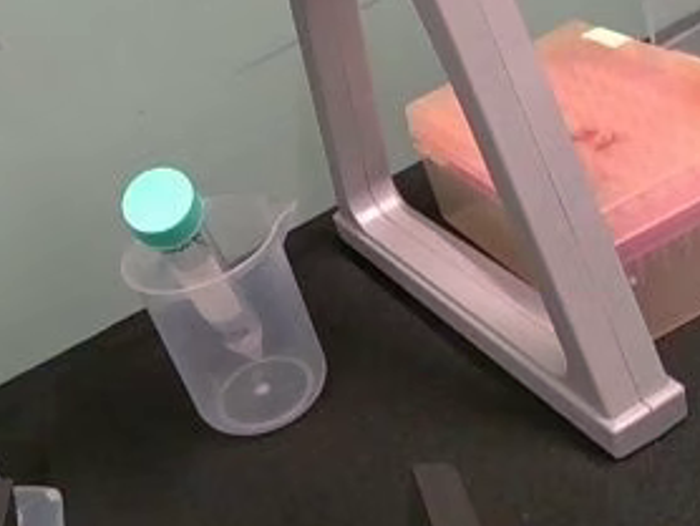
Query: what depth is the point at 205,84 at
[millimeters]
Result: 677 mm.
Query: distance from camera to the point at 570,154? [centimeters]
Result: 26.1 cm.
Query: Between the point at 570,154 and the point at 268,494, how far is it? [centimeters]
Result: 14.2 cm.
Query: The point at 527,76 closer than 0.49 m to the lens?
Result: Yes.
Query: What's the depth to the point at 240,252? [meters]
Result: 0.337 m.
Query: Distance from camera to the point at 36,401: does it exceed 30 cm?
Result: Yes.
